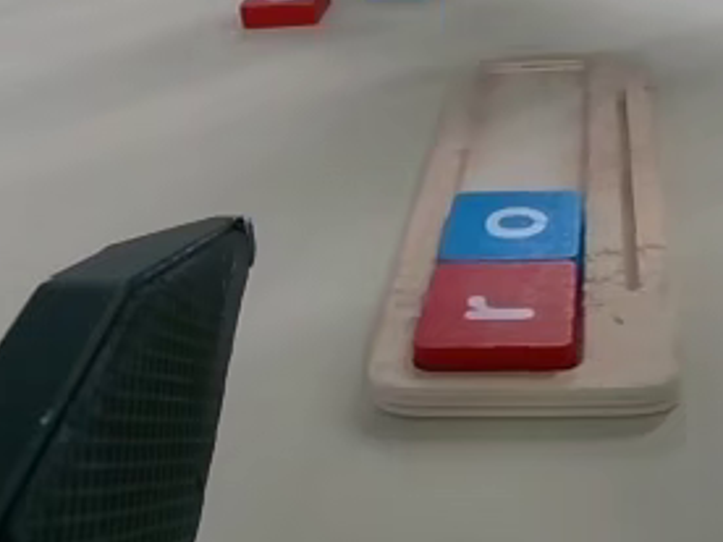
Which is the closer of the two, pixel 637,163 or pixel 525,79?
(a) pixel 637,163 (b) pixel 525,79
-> (a) pixel 637,163
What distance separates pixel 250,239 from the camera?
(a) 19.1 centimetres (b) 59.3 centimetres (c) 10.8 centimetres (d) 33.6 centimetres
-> (c) 10.8 centimetres
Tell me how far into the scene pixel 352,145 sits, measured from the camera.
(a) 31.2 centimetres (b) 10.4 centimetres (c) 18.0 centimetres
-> (a) 31.2 centimetres
